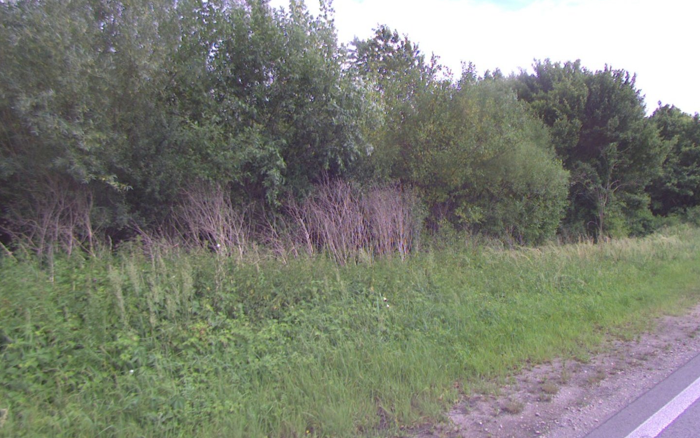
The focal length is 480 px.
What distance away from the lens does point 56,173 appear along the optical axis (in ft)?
23.8

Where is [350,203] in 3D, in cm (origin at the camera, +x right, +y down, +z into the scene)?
(1, -34, 1117)

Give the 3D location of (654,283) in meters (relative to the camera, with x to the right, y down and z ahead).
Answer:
(6.62, 1.34, 10.63)

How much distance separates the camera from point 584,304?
7713 millimetres

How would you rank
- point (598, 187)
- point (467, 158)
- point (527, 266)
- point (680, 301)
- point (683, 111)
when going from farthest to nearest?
1. point (683, 111)
2. point (598, 187)
3. point (467, 158)
4. point (527, 266)
5. point (680, 301)

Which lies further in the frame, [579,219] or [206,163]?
[579,219]

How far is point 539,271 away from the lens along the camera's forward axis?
864 cm

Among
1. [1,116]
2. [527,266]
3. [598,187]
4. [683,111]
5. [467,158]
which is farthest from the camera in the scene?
[683,111]

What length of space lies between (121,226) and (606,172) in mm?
22694

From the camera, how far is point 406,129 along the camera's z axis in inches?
546

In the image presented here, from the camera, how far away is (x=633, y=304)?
8.09 metres

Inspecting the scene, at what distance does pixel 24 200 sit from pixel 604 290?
10.3 metres

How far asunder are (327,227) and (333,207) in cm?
39

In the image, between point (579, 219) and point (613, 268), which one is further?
point (579, 219)

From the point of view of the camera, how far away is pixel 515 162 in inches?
586

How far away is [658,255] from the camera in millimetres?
14077

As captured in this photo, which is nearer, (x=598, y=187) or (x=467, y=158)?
(x=467, y=158)

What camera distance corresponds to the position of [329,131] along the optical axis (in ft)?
33.7

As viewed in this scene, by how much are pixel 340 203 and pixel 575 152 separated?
64.3ft

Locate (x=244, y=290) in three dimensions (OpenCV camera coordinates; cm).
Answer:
(-128, 82, 585)

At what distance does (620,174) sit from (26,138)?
2442 centimetres

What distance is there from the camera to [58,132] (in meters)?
6.47

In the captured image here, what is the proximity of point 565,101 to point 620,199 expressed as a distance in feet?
17.3
